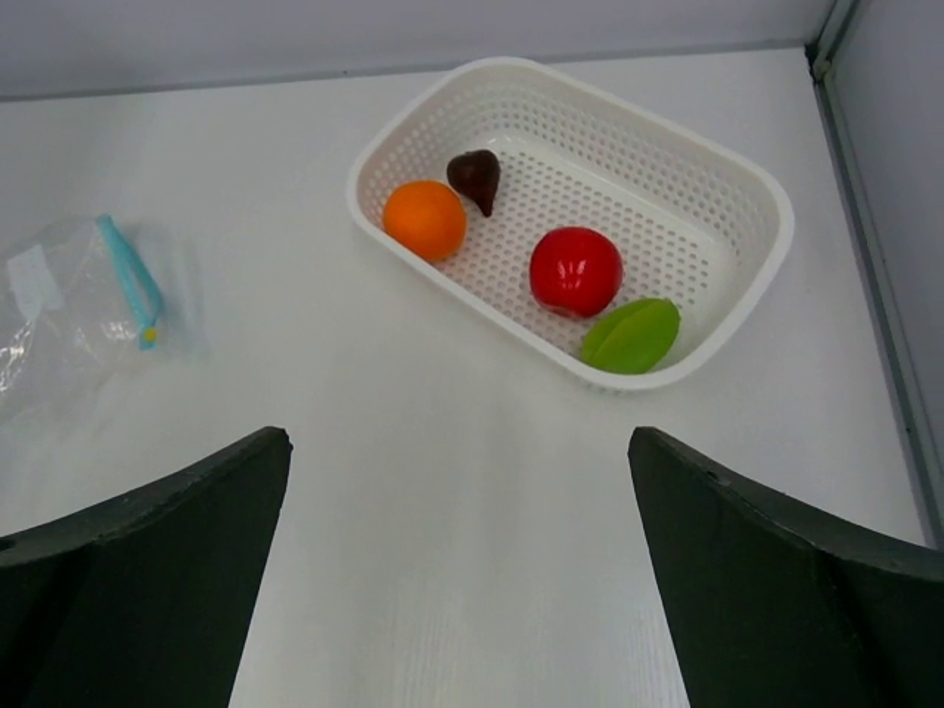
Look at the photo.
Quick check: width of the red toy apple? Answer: 7.6 centimeters.
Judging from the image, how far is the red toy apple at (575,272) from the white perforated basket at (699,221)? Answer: 15.6 centimeters.
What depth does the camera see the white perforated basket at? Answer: 53.5 centimeters.
